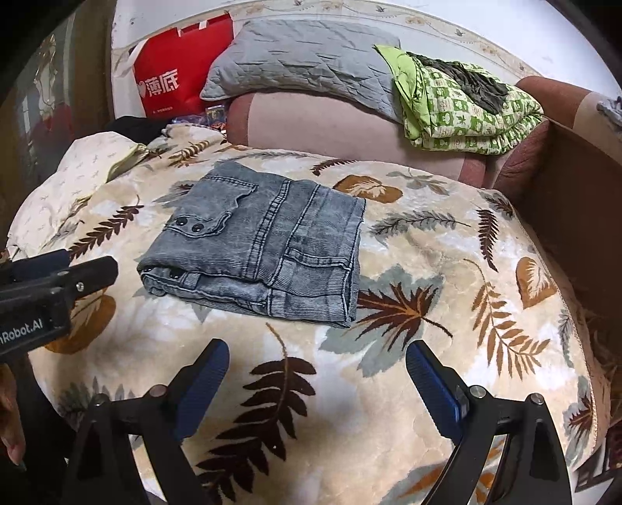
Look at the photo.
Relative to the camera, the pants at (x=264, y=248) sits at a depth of 22 centimeters.
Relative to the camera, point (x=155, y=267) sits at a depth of 19 centimeters.
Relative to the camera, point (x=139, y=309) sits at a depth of 20 centimeters.
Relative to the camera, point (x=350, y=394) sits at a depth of 17 centimeters.
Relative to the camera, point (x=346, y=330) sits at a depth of 22 centimeters.
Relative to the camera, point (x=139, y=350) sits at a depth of 17 centimeters.
